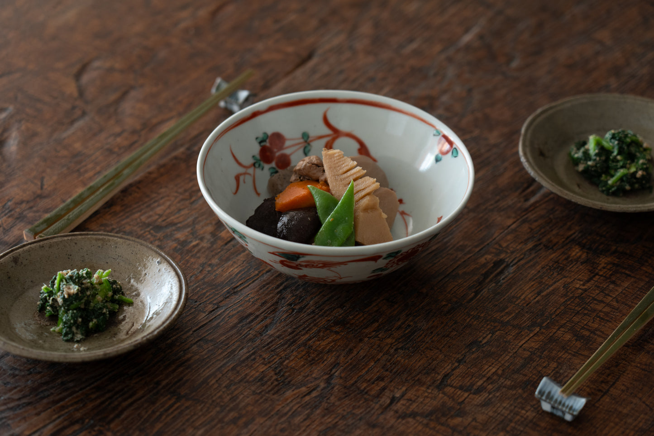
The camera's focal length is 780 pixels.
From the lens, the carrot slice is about 45.0 centimeters away.
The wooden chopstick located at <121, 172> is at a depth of 50.9 centimeters.
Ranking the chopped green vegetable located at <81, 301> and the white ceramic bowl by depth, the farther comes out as the white ceramic bowl.
